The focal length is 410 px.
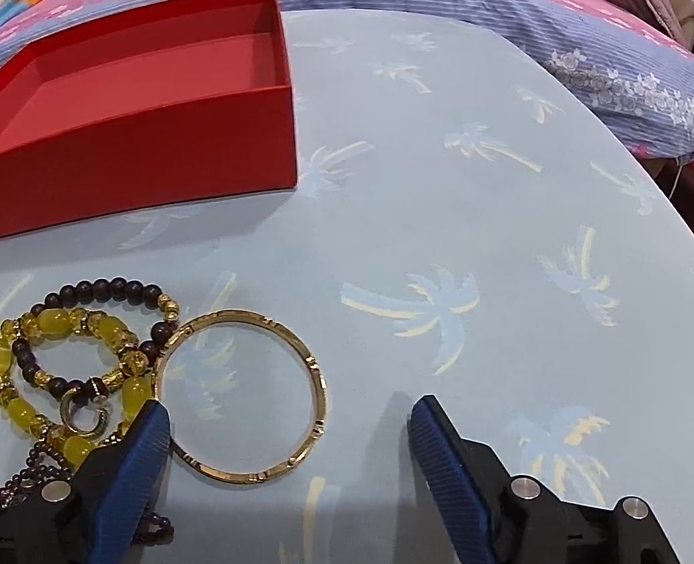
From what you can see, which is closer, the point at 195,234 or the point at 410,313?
the point at 410,313

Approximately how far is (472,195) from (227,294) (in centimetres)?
11.9

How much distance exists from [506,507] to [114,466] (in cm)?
8.3

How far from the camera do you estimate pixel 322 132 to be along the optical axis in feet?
0.705

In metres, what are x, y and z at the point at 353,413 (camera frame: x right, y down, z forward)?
(0.002, 0.040, 0.124)

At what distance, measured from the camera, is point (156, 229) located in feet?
0.553

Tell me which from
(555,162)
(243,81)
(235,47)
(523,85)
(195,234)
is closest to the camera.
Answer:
(195,234)

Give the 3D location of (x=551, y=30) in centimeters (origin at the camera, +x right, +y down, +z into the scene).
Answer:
(27.3, -32.1, 41.4)

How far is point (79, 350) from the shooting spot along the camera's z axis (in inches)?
5.15

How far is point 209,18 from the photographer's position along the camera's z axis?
30.2cm

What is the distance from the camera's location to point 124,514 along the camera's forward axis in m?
0.069

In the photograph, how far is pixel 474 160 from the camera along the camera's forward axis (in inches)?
8.07

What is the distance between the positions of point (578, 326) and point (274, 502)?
0.128 metres

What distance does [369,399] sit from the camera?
12.7 centimetres

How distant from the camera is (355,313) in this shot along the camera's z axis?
14.6cm

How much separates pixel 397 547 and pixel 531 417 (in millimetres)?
60

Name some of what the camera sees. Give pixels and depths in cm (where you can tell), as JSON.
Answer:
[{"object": "pale blue palm-print cloth", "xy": [490, 227], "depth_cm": 17.5}, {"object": "plain gold bangle", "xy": [320, 395]}]

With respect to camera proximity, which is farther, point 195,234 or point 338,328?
point 195,234
